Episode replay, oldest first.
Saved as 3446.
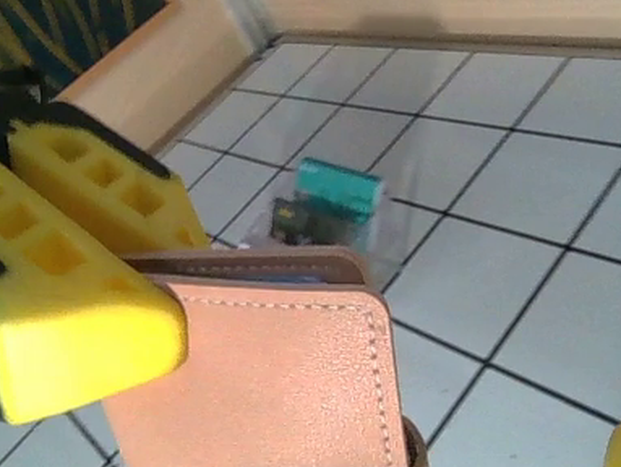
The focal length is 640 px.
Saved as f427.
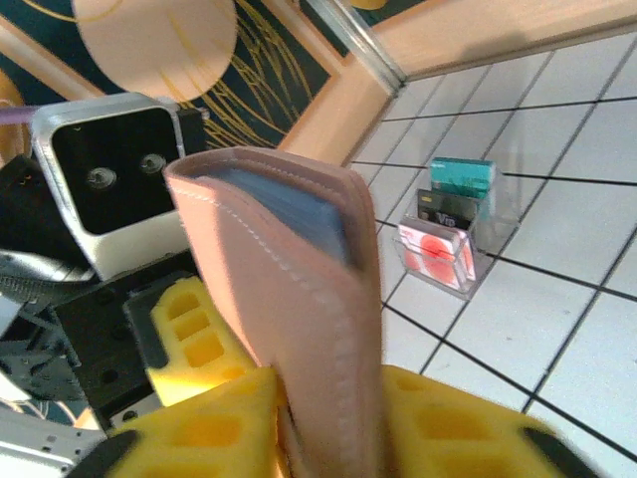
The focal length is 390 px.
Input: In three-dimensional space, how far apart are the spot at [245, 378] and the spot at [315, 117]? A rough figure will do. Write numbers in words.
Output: Seventy-seven centimetres
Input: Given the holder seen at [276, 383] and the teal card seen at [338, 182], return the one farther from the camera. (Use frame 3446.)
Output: The teal card
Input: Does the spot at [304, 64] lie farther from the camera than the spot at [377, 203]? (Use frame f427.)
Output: Yep
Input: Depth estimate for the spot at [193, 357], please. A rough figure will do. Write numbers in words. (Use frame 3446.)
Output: Thirteen centimetres
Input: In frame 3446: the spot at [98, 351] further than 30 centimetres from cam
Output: Nope
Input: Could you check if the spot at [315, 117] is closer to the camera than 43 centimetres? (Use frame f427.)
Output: Nope
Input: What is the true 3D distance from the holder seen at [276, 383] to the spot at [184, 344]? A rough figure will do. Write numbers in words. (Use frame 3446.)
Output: Two centimetres
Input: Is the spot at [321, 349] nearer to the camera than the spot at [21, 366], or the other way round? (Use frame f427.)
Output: The spot at [321, 349]
